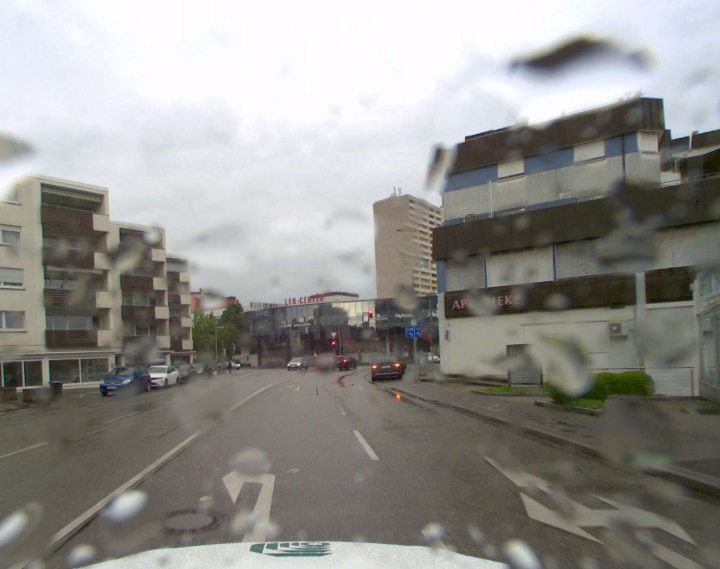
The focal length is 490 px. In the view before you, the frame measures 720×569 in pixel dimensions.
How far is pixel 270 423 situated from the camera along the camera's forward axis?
10.6m

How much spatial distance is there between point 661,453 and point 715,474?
1.11 m

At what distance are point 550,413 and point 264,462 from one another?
24.9 ft

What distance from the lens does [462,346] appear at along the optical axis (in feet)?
101

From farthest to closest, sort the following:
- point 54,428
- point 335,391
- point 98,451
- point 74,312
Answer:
point 74,312 > point 335,391 > point 54,428 > point 98,451

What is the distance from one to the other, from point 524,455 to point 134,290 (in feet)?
145

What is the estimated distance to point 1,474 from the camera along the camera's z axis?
6.07 m

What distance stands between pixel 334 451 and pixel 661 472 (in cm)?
422

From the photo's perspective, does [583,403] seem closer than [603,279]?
Yes

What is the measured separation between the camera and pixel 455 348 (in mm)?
30969

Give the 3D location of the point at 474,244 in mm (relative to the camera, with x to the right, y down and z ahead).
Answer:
(6388, -2126, 30915)

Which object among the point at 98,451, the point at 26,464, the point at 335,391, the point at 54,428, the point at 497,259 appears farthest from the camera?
the point at 497,259

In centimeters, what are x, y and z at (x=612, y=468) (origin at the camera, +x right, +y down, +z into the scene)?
(326, 243, 682)

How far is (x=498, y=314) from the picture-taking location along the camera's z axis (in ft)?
99.1

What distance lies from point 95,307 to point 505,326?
2739 centimetres

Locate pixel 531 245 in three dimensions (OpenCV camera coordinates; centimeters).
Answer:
(920, -194, 2995)

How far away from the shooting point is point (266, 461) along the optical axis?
670 centimetres

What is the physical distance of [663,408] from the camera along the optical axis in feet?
45.3

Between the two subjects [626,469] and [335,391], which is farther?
[335,391]

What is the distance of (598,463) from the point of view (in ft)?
23.4

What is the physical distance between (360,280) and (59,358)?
20.7m

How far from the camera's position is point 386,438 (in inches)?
355

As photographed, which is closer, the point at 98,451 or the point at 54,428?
the point at 98,451
